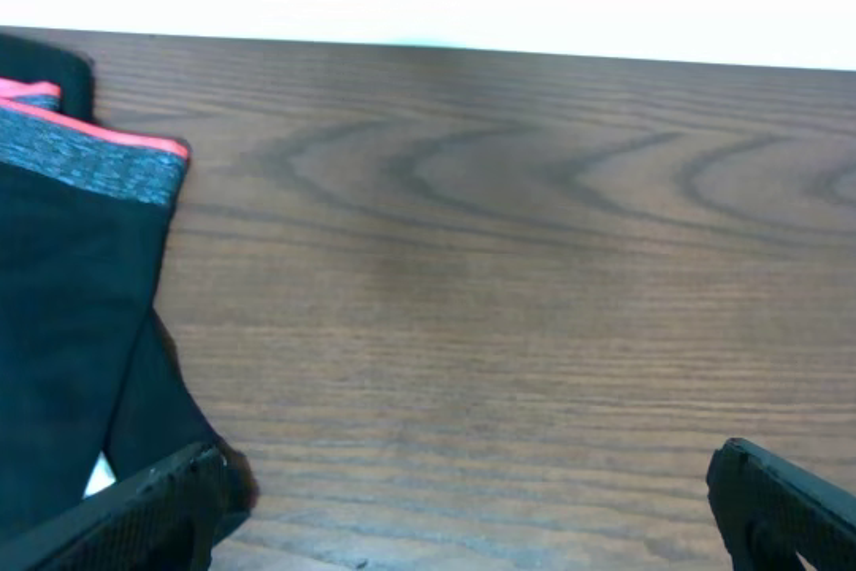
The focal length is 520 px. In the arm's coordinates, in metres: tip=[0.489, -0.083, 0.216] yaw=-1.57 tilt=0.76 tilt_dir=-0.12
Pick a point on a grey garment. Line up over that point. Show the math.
Grey garment: pixel (122, 172)
Spot straight below the gripper: (424, 450)
Error right in the image: about -0.195 m
Error up in the image: about 0.164 m
Image right, in the arm's axes = (cos(yaw), sin(yaw)) = (cos(-1.57), sin(-1.57)) = (0.001, -1.000)
Image up, in the arm's axes = (-sin(yaw), cos(yaw)) = (1.000, 0.001)
Move = error right * image right + error up * image up = -0.195 * (0.001, -1.000) + 0.164 * (1.000, 0.001) = (0.164, 0.195) m
Goal = tip + move = (0.489, -0.083) + (0.164, 0.195) = (0.653, 0.112) m
Length of the move = sqrt(0.164^2 + 0.195^2) = 0.255 m
Lined up before the move (within 0.02 m)? 0.255 >= 0.02, so no
